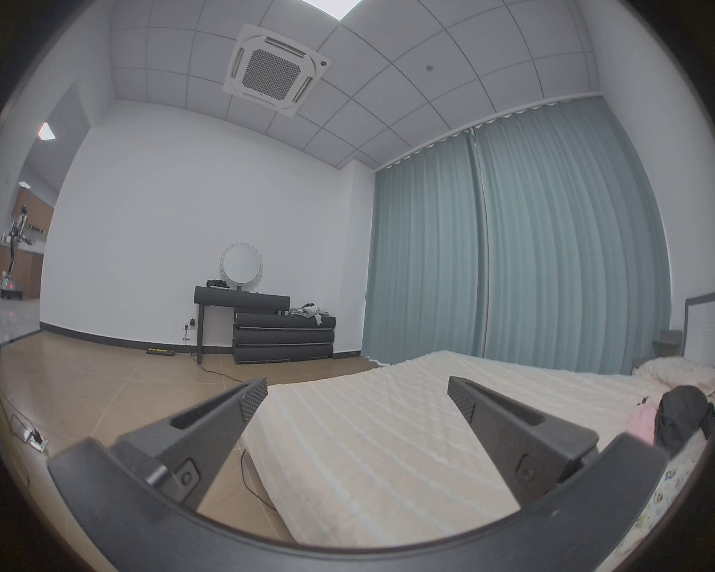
Where along the depth axis is point (223,258), counting from the camera?
approximately 6.2 feet
Where along the depth axis is point (324,161), counting from the camera?
approximately 9.0 feet
Where along the depth axis is point (362,451), counting from the camera?
approximately 1.2 feet
Where along the depth axis is point (447,142), counting from the camera?
approximately 6.4 feet
